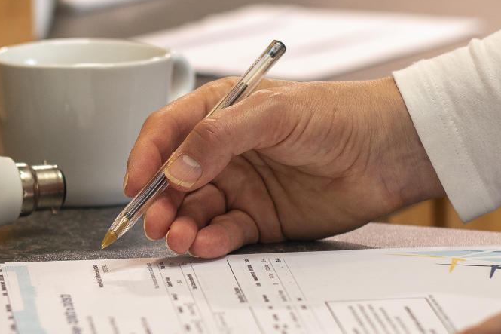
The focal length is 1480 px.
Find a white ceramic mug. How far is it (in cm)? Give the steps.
Position in the image: (84, 105)
Opposite edges: (1, 128), (193, 78)
Size in the image = sqrt((193 - 1)^2 + (128 - 78)^2) = 198 px
Physical size ≈ 8.9 cm
Depth = focal length * physical size / size in the image = 1480 * 8.9 / 198 = 66.5 cm
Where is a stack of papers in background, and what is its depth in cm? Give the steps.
Position in the image: (310, 38)
Opposite edges: (138, 38), (478, 32)
Size in the image = sqrt((478 - 138)^2 + (38 - 32)^2) = 340 px
Physical size ≈ 22.9 cm
Depth = focal length * physical size / size in the image = 1480 * 22.9 / 340 = 99.7 cm
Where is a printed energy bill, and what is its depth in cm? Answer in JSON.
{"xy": [142, 310], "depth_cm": 54.4}
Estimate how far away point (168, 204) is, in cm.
62.3
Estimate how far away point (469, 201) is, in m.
0.63
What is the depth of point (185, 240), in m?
0.60
